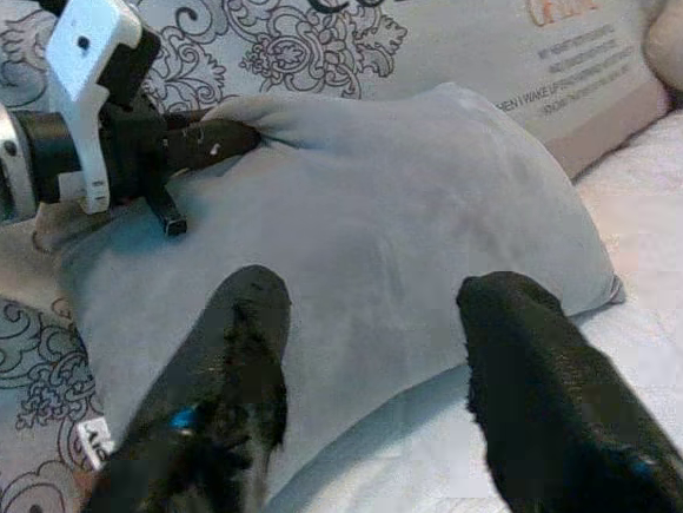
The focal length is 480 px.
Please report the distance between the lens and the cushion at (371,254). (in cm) The camera is 28.0 cm from the cushion at (371,254).
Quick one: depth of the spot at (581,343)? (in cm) Approximately 7.2 cm.
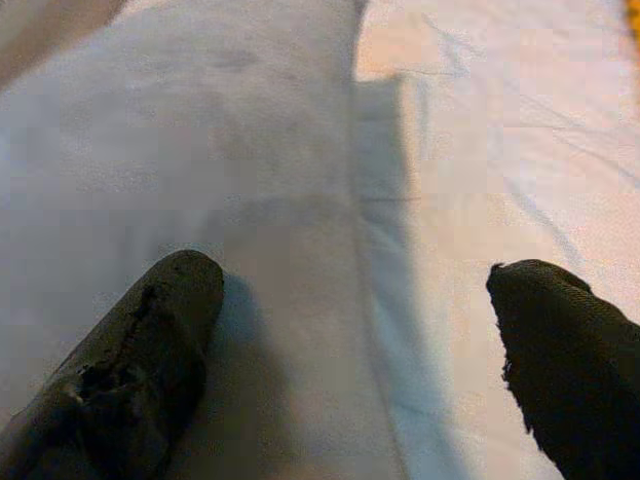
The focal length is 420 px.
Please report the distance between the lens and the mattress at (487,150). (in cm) The camera is 26.0 cm from the mattress at (487,150).
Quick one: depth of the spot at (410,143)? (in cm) Approximately 28.7 cm.
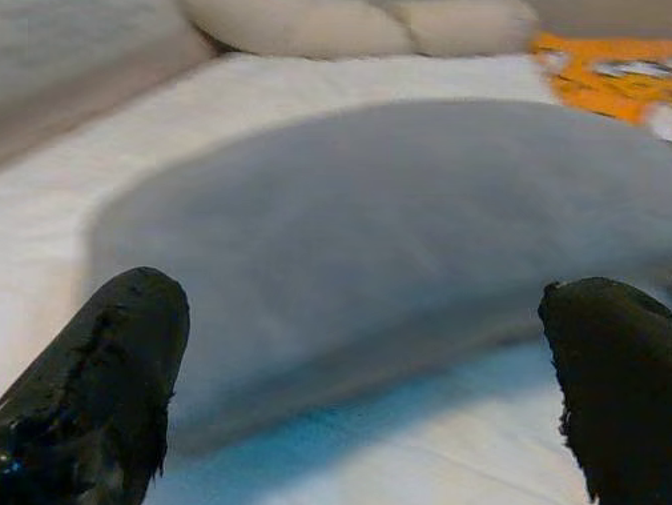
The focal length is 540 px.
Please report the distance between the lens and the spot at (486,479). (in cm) The camera is 29.2 cm from the spot at (486,479).
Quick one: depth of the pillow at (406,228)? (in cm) Approximately 25.8 cm.
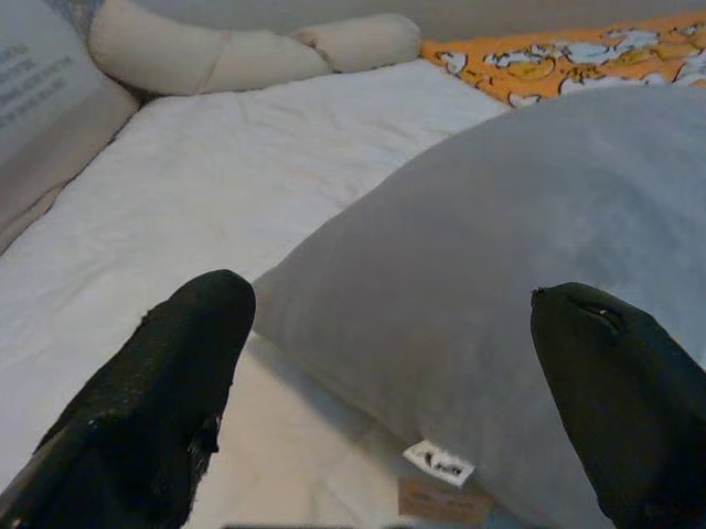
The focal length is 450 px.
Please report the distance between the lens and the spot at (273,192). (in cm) The camera is 58.5 cm from the spot at (273,192).
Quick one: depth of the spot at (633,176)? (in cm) Approximately 22.5 cm.
